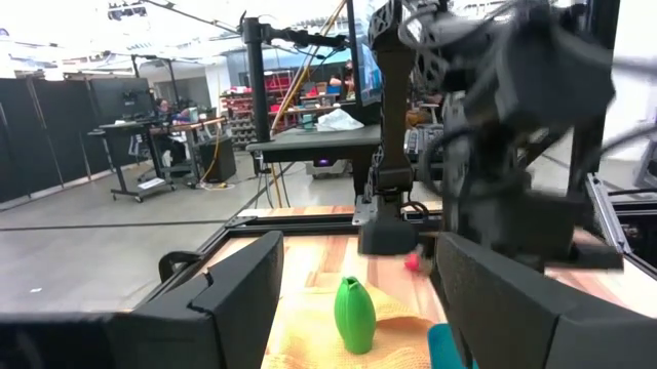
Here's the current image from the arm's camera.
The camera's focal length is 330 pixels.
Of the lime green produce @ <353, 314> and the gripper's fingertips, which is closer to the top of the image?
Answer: the gripper's fingertips
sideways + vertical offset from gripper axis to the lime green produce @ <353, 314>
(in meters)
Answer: right: 0.015 metres; down: 0.212 metres
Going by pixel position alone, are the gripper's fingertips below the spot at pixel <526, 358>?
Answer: no
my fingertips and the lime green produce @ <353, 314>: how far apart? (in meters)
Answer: 0.301 metres
